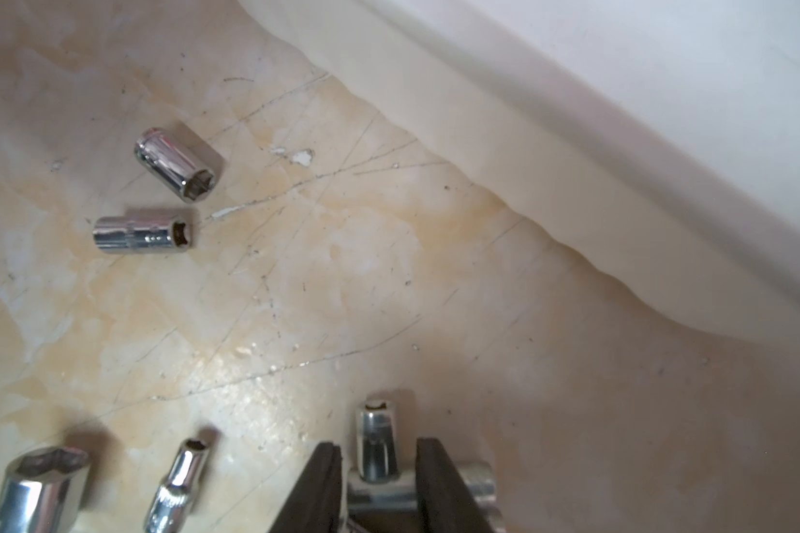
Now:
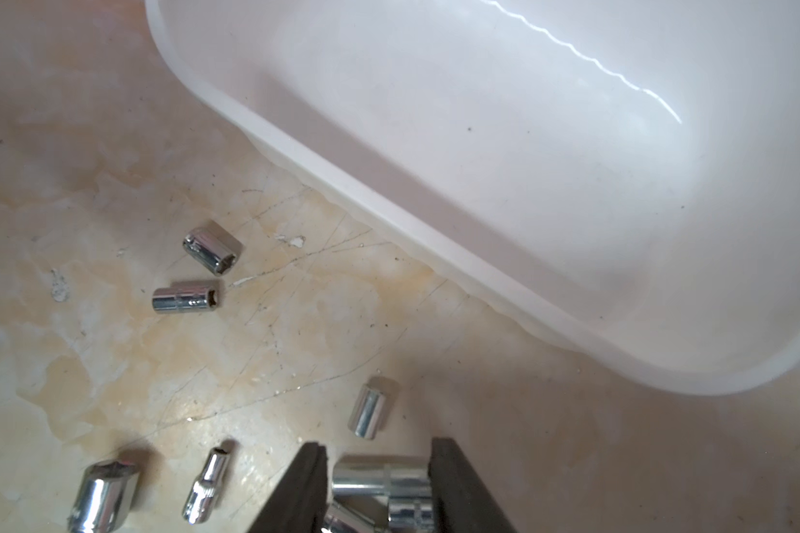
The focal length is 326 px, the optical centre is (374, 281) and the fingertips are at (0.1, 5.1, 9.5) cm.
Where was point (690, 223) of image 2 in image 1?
out of view
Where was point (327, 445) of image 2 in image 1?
[341, 444]
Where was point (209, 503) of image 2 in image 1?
[181, 512]
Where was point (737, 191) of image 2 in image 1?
out of view
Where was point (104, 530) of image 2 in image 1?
out of view
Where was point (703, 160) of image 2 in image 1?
out of view
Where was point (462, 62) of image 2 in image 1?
out of view
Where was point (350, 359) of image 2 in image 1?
[375, 328]
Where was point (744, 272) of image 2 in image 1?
out of view
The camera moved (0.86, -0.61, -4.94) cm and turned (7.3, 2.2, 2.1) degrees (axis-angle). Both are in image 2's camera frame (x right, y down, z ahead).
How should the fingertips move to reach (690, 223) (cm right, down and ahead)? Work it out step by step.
In image 1: out of view, so can't triangulate
Depth by eye ≈ 15.1 cm
Right of the camera ≈ 14.7 cm
Down from the camera ≈ -2.5 cm
Offset = (right, down, depth) − fingertips = (14.7, -2.5, 15.1) − (0.1, 5.1, 9.5) = (14.6, -7.6, 5.6) cm
Would closing now pinch that exact spot? no
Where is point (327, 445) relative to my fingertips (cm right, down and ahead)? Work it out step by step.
In image 1: (341, 444)
Lens distortion: small
Corrected for the turn = (341, 444) rotated by (-7.3, -2.2, -2.1) degrees = (333, 502)
Parallax in y = 502 − 445 = 57 px
Pixels from centre = 502 − 281 = 221 px
Depth = (focal length × move down − pixels from centre × move ahead) / parallax = (326 × (-0.61) − 221 × (-4.94)) / 57 = (-198.86 − (-1091.74)) / 57 = 892.88 / 57 = 15.7 cm
Right of the camera ≈ -2.2 cm
Down from the camera ≈ 7.4 cm
Offset = (right, down, depth) − fingertips = (-2.2, 7.4, 15.7) − (0.1, 5.1, 9.5) = (-2.3, 2.3, 6.2) cm
Would closing now pinch that exact spot? no
